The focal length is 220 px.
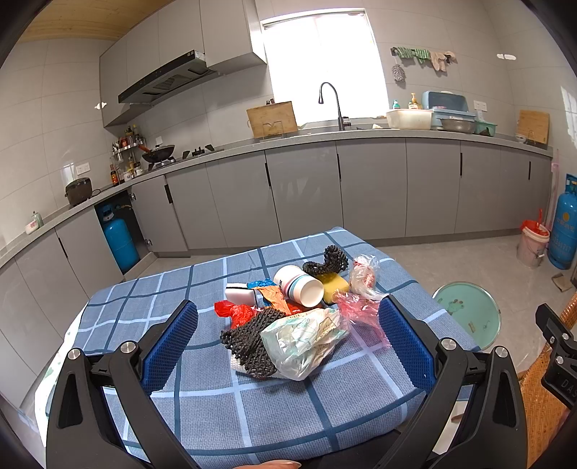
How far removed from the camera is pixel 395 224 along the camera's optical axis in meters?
1.328

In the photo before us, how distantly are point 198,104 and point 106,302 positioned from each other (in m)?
1.885

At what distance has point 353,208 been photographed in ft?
4.392

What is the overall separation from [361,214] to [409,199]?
0.333 meters

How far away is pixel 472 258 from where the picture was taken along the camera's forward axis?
107.9 cm

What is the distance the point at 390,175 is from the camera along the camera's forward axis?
119.1 cm

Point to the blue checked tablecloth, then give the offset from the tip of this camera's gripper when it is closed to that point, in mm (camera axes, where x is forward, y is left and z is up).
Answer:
(224, 408), offset (110, 89, -211)

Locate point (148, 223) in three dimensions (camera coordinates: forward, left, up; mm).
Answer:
(1704, 1221, 117)

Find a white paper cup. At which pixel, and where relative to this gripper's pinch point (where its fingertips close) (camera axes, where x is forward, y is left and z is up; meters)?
[299, 287], offset (0.243, -0.023, -0.051)

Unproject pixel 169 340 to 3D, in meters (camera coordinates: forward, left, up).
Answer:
(0.078, 0.050, -0.044)

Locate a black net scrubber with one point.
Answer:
[252,339]

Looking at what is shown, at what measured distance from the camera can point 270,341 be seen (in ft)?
0.801

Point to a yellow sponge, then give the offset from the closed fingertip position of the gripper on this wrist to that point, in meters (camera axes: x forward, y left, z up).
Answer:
(335, 285), offset (0.288, -0.096, -0.060)

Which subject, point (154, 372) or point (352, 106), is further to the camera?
point (352, 106)

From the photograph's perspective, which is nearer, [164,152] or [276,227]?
[276,227]

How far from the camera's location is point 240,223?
1539 millimetres

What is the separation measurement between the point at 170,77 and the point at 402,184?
6.270ft

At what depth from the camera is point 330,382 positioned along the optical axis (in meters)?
0.263

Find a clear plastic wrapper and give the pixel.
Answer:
[307, 341]

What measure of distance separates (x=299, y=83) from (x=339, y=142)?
2.671 feet

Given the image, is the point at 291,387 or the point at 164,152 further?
the point at 164,152

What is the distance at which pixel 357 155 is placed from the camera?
3.870 feet
